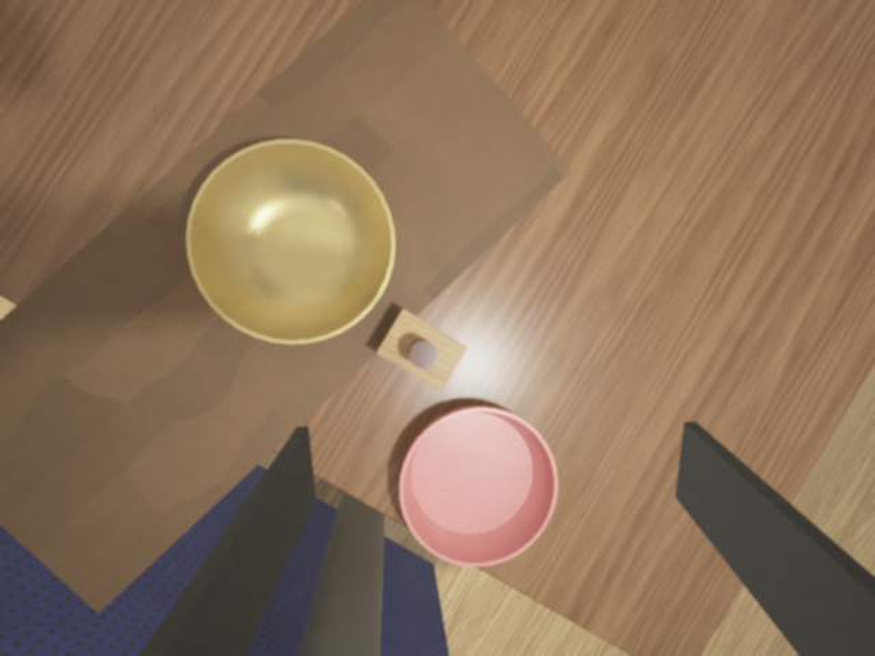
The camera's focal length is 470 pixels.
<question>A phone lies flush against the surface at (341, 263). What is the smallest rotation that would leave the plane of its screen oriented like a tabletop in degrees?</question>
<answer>5 deg</answer>
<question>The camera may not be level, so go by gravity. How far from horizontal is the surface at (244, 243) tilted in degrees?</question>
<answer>36 deg</answer>
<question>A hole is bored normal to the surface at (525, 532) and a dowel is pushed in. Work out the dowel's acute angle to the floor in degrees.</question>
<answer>9 deg</answer>
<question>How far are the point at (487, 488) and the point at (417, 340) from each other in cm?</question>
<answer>16.5 centimeters</answer>
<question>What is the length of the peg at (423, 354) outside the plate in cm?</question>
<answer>3.1 centimeters</answer>
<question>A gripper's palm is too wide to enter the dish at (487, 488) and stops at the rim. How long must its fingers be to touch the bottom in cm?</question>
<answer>3.5 centimeters</answer>
